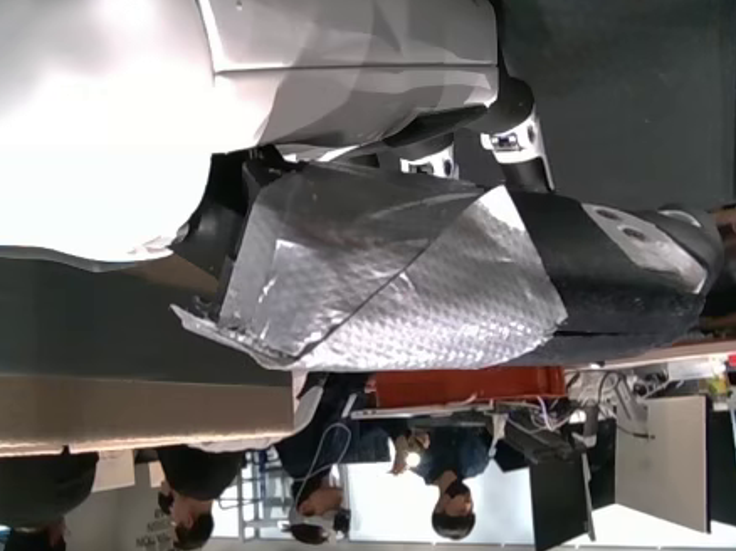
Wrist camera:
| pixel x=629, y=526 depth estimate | 3.6 m. |
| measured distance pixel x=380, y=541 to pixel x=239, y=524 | 0.8 m. |
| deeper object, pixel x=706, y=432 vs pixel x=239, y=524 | Pixel x=239, y=524. |
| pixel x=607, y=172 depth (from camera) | 0.3 m. |
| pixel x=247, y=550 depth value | 3.9 m. |
